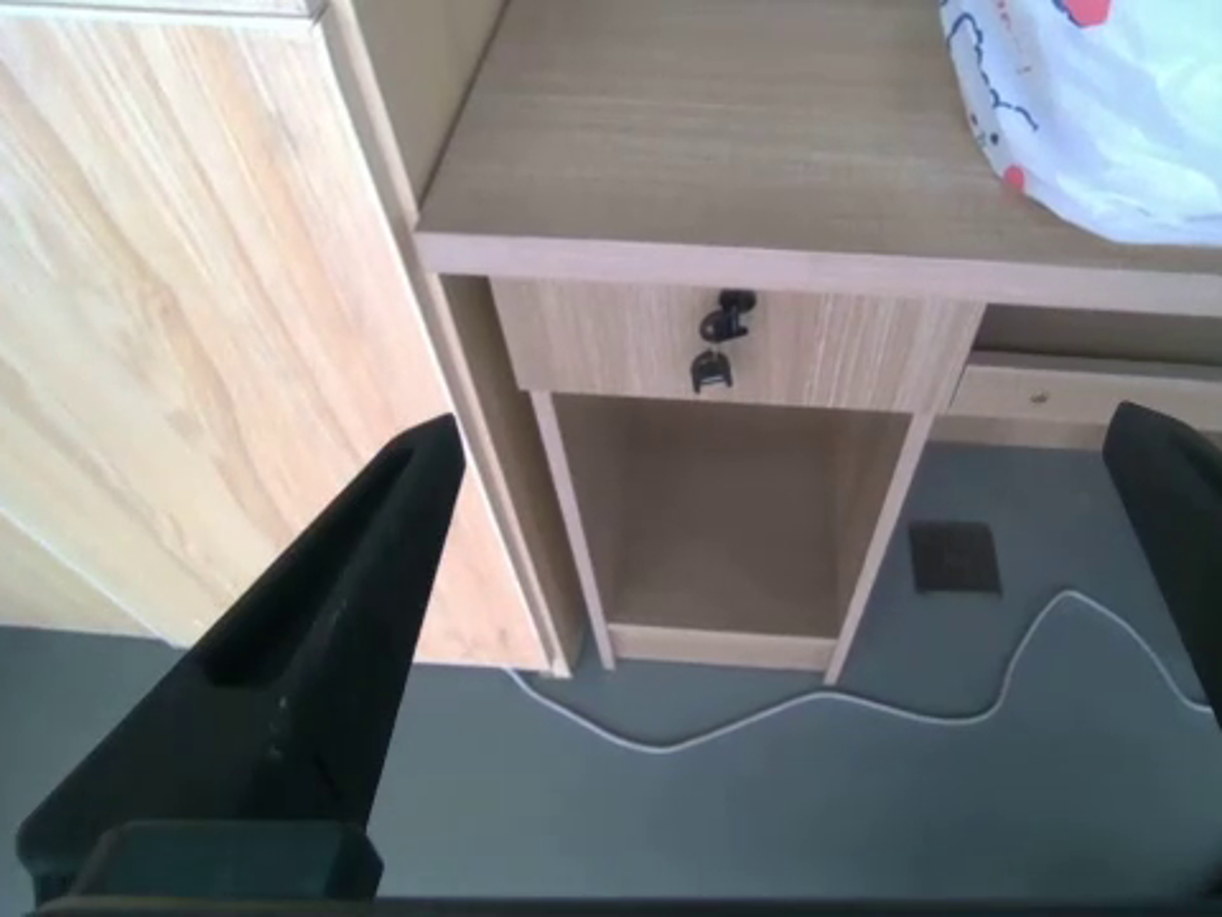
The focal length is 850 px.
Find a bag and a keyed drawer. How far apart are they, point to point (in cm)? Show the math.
Bag: at (1187, 115), depth ≈ 36.2 cm
Keyed drawer: at (831, 352), depth ≈ 50.0 cm
Offset in the image plane ≈ 15.7 cm
Depth offset = 50.0 - 36.2 = 13.8 cm
Total distance = √(offset in the image plane² + depth offset²) = √(15.7² + 13.8²) = 20.9 cm
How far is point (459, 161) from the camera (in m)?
0.456
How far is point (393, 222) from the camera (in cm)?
42.3
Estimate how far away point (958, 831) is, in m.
0.919
